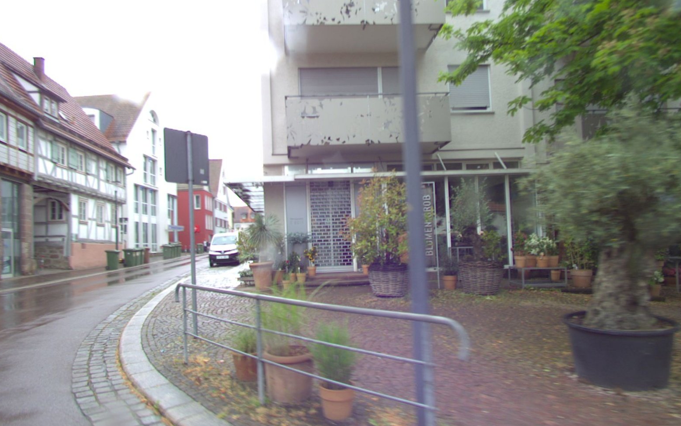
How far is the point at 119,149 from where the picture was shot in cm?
3513

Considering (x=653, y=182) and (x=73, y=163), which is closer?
(x=653, y=182)

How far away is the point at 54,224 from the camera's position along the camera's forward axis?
23.1 m

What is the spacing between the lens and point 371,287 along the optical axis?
33.5 feet

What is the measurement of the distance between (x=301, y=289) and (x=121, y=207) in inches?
980

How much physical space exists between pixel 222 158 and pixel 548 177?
69.2 m

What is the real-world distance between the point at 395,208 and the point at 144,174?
36.9 metres

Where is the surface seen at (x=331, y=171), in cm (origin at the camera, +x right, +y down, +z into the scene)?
(-24, -98, 1070)

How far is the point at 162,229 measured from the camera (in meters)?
41.7

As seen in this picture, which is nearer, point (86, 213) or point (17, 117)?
point (17, 117)

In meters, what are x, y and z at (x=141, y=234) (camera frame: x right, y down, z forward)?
(-17.54, 1.85, 37.37)

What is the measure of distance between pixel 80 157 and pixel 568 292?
25.5 metres

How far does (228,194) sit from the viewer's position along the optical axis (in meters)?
73.9

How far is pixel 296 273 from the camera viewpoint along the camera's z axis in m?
10.8

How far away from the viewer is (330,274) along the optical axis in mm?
10513

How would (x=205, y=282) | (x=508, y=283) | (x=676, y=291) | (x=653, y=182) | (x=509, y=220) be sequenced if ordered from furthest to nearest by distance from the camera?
(x=205, y=282) → (x=509, y=220) → (x=676, y=291) → (x=508, y=283) → (x=653, y=182)

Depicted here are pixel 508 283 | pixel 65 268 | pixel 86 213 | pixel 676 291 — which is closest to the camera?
pixel 508 283

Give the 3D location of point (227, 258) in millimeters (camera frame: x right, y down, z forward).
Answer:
(-6216, 2430, 23640)

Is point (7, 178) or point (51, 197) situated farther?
point (51, 197)

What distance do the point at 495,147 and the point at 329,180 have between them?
4582mm

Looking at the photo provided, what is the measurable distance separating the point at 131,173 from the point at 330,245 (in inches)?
1183

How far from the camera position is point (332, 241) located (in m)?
11.7

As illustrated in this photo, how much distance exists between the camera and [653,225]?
390 centimetres
